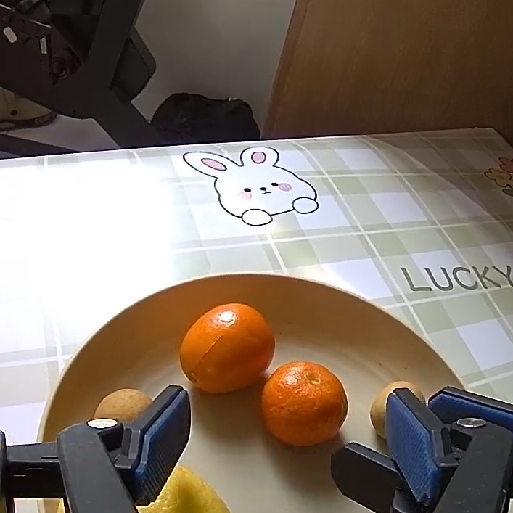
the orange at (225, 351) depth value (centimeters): 22
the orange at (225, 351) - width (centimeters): 4
